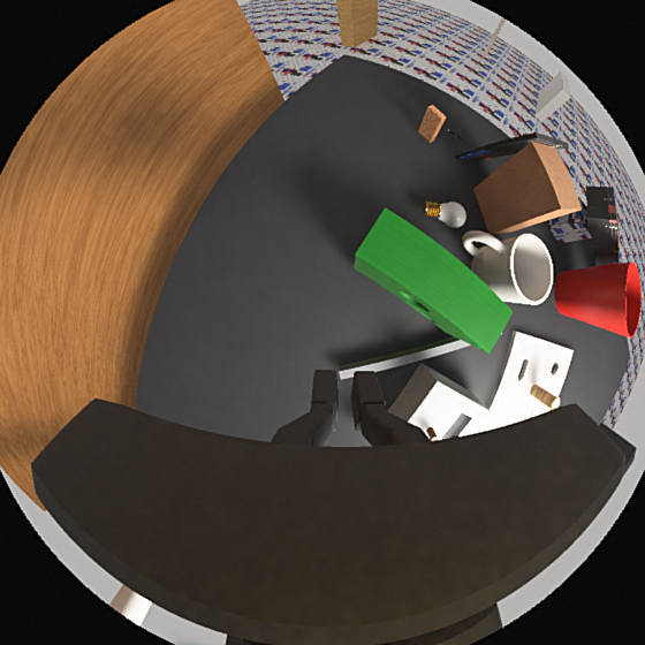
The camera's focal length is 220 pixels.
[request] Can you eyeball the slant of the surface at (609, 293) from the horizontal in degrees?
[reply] 86°
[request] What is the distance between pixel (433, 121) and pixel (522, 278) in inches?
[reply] 8.3 inches
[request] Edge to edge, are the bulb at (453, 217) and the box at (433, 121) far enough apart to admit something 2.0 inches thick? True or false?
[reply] true
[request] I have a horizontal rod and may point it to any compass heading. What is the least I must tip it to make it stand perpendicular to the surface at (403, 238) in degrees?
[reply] 90°
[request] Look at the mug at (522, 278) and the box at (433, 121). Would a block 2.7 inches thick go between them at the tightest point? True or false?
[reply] true
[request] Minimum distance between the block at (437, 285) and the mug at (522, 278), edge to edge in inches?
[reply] 1.0 inches
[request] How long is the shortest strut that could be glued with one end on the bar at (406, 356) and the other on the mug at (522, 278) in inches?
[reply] 1.2 inches
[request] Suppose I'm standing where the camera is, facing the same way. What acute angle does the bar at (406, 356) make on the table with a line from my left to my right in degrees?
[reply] 15°
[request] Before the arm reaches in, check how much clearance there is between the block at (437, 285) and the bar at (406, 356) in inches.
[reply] 0.3 inches
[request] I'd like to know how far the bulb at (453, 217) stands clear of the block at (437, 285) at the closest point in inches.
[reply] 2.1 inches
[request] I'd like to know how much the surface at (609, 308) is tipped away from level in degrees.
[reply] 86°
